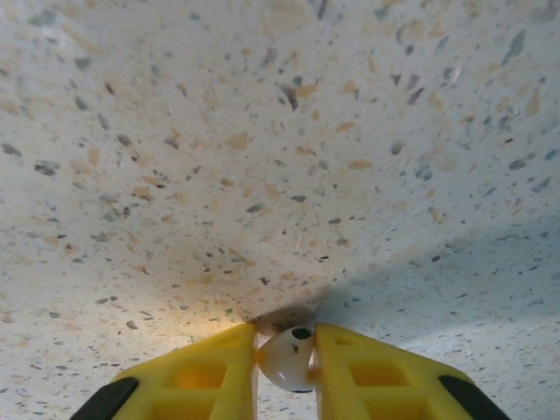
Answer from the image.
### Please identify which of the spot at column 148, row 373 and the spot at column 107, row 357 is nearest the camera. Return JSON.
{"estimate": "spot at column 148, row 373"}

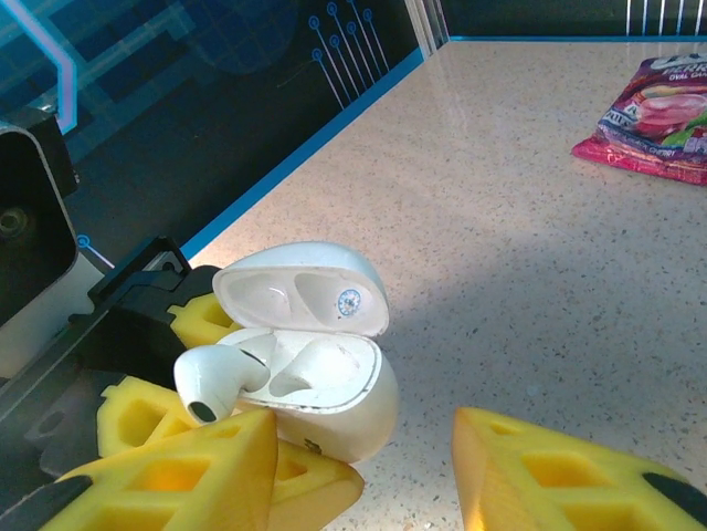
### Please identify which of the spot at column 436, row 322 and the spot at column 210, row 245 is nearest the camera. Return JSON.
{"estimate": "spot at column 436, row 322"}

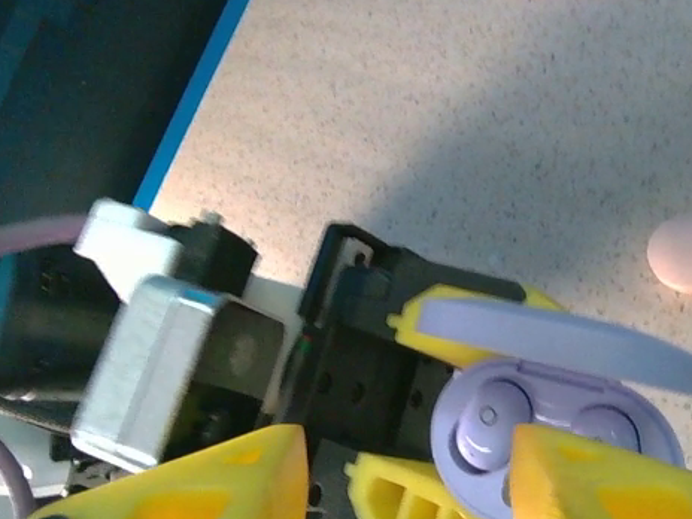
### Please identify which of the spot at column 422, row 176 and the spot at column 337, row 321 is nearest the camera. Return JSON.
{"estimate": "spot at column 337, row 321"}

